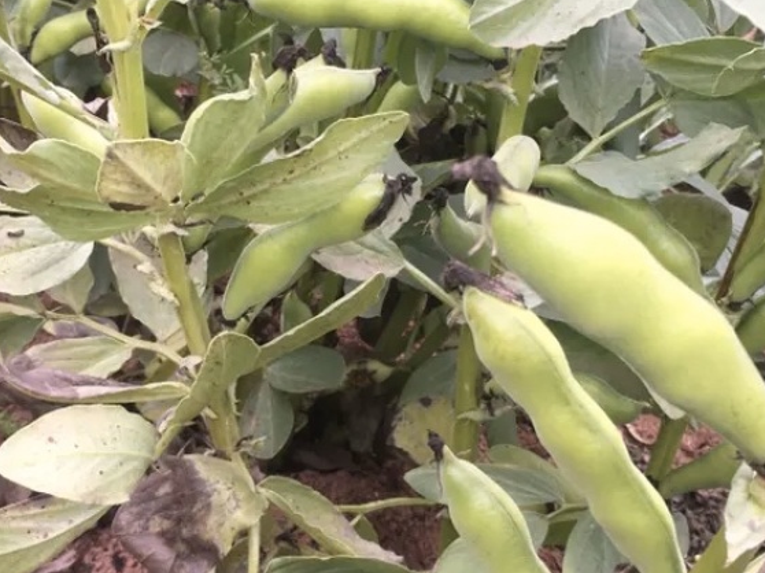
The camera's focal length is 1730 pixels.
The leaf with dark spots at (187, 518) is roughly 3.7 cm across.
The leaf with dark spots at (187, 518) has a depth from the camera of 58.2 cm.
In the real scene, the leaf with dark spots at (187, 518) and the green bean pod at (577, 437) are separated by 15.9 cm, point to point.
